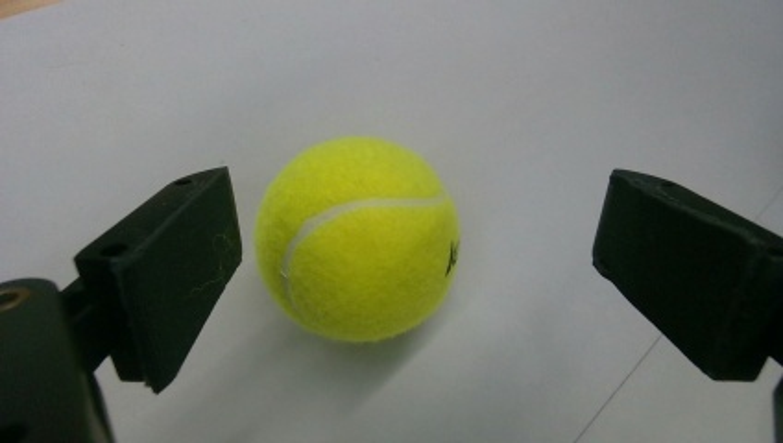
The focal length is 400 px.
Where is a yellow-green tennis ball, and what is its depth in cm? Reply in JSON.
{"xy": [357, 226], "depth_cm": 10.4}
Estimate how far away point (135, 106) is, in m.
0.179
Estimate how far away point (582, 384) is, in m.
0.158
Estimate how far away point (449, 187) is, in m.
0.185
